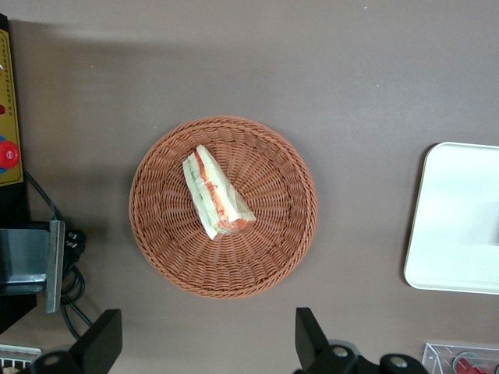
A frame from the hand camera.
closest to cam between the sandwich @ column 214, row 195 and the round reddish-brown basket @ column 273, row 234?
the sandwich
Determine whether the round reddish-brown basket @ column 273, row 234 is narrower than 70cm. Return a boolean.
true
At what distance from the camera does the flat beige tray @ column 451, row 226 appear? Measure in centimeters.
about 53.0cm
